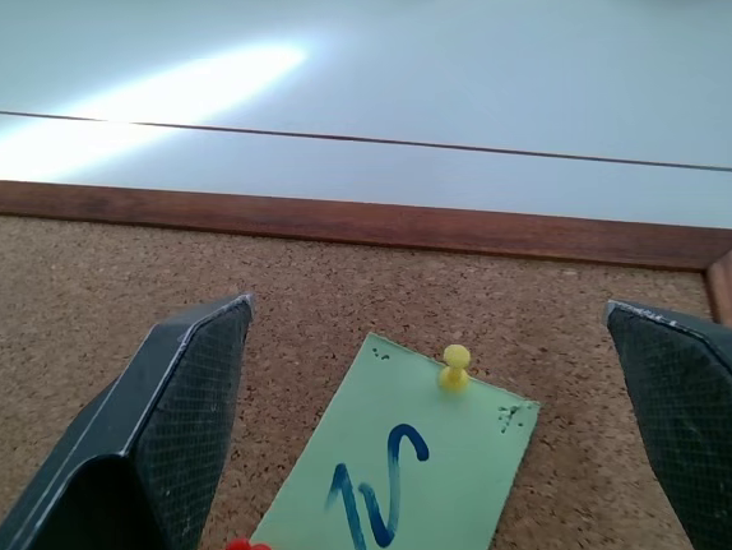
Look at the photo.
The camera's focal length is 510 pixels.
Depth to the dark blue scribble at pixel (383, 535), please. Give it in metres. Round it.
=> Roughly 0.12 m from the viewpoint.
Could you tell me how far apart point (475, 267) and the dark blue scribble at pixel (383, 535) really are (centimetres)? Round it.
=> Around 8 cm, point to point.
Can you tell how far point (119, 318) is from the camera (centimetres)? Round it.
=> Maybe 16 cm.
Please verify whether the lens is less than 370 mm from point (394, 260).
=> yes
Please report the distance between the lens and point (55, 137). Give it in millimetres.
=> Around 235 mm.
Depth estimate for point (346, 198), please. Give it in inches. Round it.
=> Maybe 8 in.
